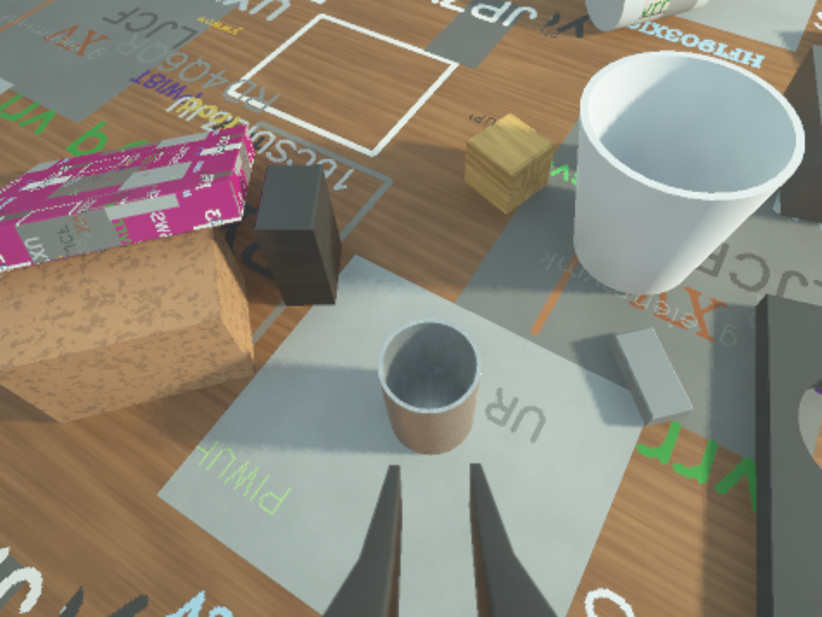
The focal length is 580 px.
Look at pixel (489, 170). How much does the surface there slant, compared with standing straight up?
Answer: 1°
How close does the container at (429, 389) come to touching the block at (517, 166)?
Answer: 9.0 centimeters
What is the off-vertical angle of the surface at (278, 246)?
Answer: 0°
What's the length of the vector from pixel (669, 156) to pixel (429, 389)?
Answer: 15.0 centimeters
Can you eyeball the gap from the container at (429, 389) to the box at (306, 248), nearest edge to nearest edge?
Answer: 4.8 centimeters
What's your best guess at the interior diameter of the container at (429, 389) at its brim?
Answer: 3.2 centimeters
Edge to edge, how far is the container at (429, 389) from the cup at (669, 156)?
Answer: 7.3 centimeters
